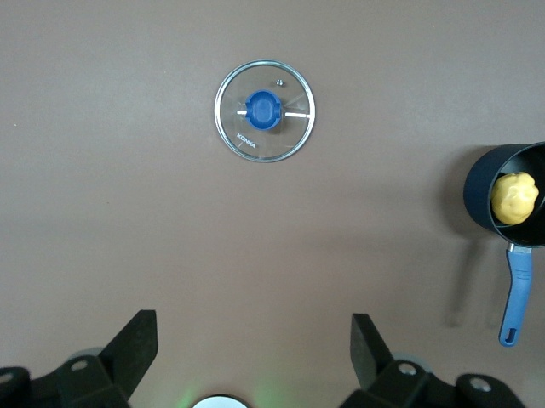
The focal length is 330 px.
(1) Looking at this photo, what's the depth of the point at (x=129, y=202), in cm? Digits only.
Solution: 60.9
(2) Work out how far the point at (x=129, y=202) is from the point at (x=292, y=243). [cm] Digits only.
Solution: 31.2
(3) I need to know if the point at (x=292, y=243) is closer than 26 centimeters to the camera. (Y/N)
Solution: N
(4) Range to the point at (x=208, y=77), in cm? Digits only.
Solution: 56.5
(5) Which is nearest the camera out of the point at (x=40, y=28) and the point at (x=143, y=340)?
Solution: point at (x=143, y=340)
